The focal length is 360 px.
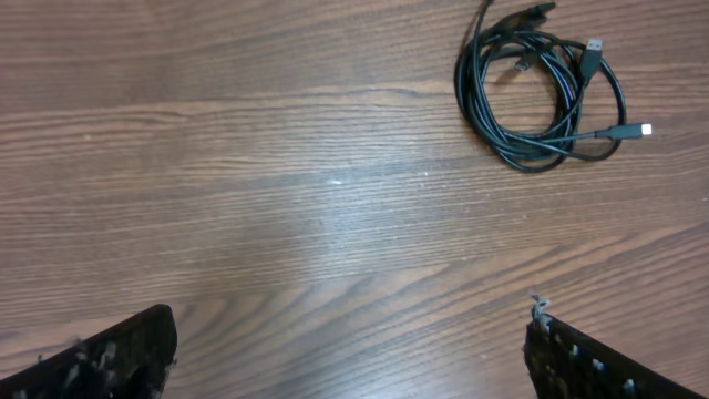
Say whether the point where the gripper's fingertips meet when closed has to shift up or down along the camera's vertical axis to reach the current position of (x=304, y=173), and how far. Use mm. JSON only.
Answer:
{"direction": "up", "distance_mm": 56}

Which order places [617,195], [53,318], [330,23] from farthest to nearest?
[617,195]
[330,23]
[53,318]

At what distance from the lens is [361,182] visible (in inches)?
12.01

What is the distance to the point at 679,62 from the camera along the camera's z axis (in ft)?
1.206

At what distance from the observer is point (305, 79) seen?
0.308 meters

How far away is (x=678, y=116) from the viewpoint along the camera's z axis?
0.360 metres

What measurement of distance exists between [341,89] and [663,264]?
34.4 cm

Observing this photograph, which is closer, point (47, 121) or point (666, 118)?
point (47, 121)

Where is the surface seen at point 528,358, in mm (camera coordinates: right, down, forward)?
(46, 42, 95)

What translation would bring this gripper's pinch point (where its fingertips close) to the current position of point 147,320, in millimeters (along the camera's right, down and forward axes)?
(-47, -6, -12)

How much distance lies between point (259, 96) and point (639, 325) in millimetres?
398

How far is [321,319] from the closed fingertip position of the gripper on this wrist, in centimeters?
20.4

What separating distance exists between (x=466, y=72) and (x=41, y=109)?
1.147 feet

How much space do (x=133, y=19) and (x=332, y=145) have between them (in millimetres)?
194

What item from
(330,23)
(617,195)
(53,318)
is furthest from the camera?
(617,195)

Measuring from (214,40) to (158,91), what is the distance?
2.46 inches

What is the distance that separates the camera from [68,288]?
26.3 centimetres

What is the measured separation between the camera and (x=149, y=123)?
28.5 cm

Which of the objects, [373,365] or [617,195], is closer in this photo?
[373,365]

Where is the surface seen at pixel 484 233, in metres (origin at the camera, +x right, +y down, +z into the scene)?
(0.114, 0.029, 0.316)

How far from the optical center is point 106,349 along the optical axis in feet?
0.228

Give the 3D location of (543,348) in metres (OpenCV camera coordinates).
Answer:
(0.046, 0.036, 0.087)

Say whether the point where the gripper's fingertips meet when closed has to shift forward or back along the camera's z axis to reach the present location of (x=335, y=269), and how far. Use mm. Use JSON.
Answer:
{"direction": "forward", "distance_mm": 198}

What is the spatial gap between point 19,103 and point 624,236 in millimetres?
526

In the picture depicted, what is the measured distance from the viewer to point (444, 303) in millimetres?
304

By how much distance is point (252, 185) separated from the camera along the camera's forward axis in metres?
0.292
